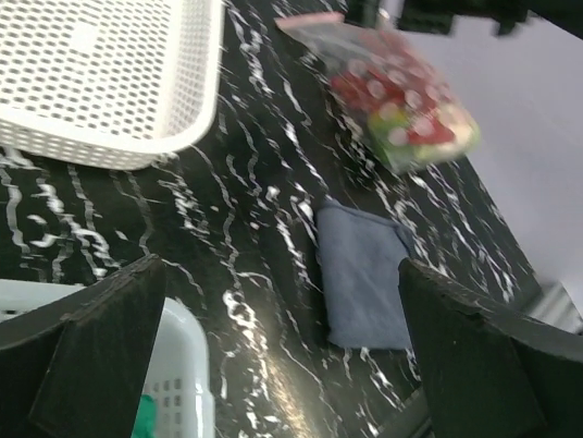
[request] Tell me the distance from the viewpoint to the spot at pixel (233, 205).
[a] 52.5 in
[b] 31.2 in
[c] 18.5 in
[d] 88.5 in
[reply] [c]
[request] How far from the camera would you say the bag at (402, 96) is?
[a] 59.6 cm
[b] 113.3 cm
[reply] [a]
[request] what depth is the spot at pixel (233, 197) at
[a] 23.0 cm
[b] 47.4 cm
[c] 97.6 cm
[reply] [b]
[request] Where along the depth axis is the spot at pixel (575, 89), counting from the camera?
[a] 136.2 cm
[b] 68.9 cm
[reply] [b]
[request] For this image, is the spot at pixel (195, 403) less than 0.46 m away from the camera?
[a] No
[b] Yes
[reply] [b]
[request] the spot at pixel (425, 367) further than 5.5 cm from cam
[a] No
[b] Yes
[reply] [b]
